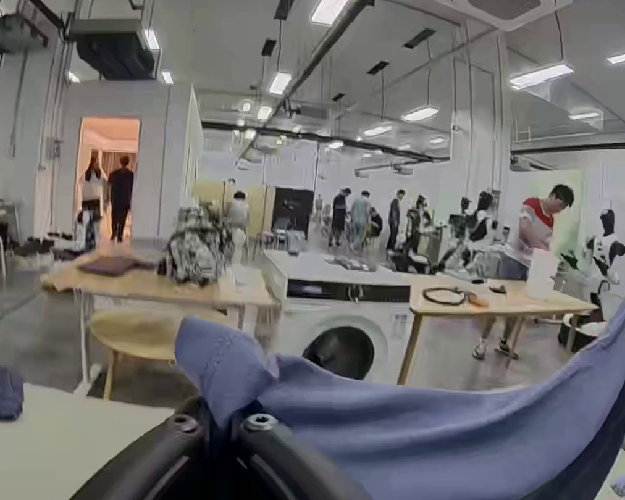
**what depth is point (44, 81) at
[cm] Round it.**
Approx. 409 cm.

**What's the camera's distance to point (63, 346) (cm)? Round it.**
Approx. 192 cm.

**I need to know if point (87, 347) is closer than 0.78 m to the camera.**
No.

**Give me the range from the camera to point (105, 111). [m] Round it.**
Approx. 5.10 m.

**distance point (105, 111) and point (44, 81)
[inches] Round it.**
Approx. 49 in.

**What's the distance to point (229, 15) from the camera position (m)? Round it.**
Approx. 6.56 m.

